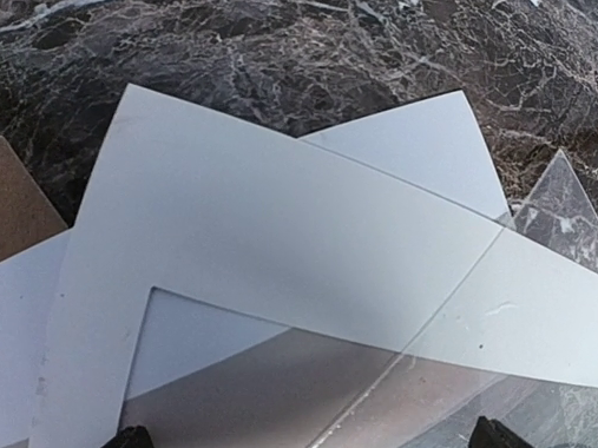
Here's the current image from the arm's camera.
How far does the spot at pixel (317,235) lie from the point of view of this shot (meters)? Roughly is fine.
It's 0.11 m away.
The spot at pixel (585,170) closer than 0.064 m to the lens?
no
